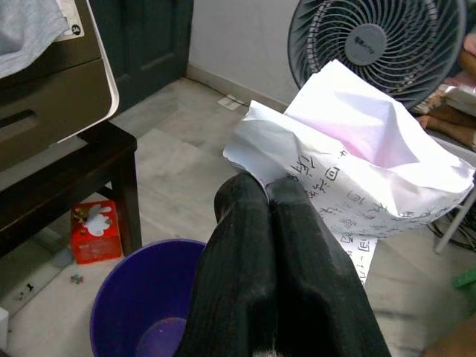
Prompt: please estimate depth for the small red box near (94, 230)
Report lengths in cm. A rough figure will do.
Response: ~77 cm.

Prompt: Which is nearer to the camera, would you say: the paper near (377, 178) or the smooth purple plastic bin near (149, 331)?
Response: The paper.

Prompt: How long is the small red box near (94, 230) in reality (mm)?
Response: ~157 mm.

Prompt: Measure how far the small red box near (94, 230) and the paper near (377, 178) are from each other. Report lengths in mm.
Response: ~800 mm.

